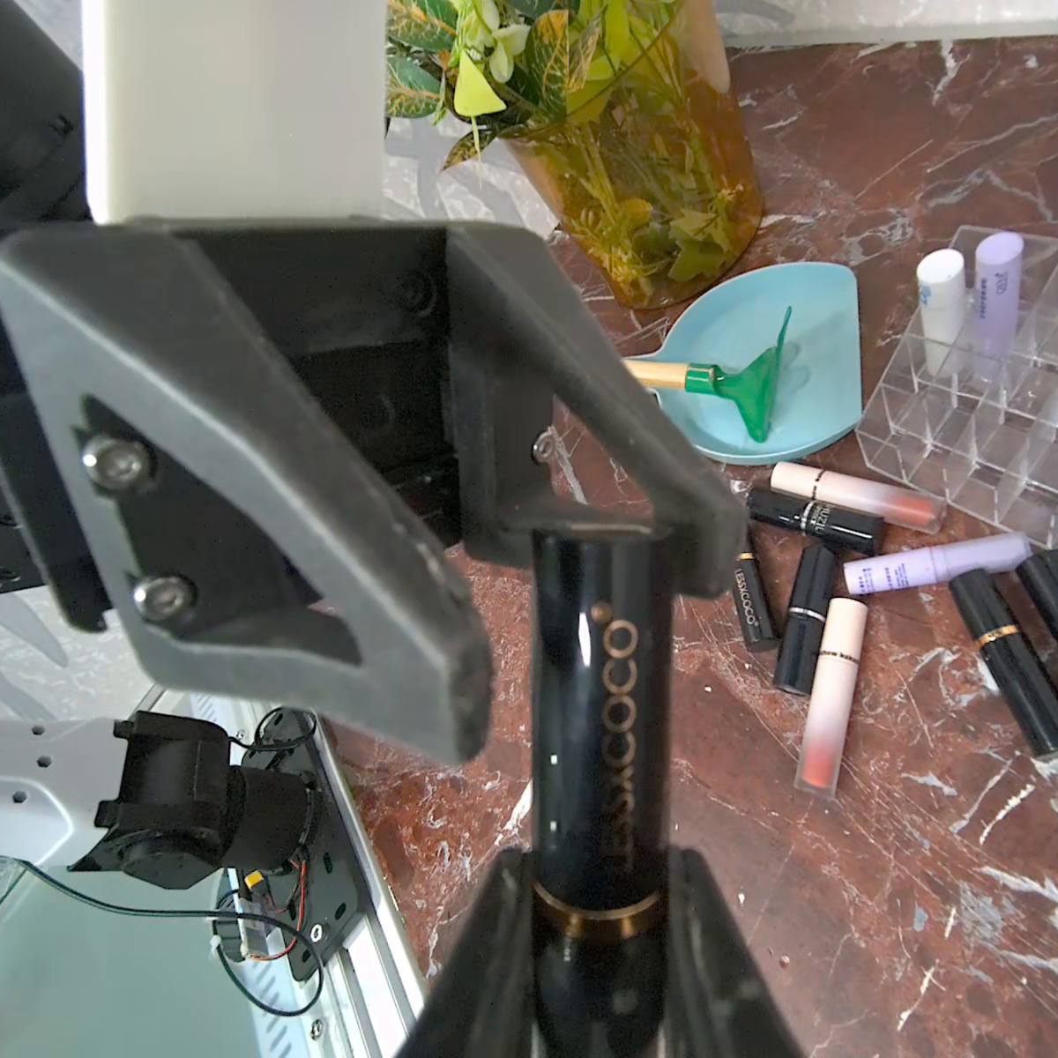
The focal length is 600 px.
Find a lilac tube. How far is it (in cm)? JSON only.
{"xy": [997, 286], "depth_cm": 25.6}
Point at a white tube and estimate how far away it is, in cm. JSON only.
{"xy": [942, 303], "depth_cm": 28.1}
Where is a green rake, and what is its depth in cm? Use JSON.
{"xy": [753, 384], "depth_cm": 39.6}
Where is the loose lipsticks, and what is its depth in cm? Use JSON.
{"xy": [830, 695], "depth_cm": 29.5}
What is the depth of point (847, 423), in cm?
36.0
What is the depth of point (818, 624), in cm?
31.2
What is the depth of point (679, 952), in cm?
7.3
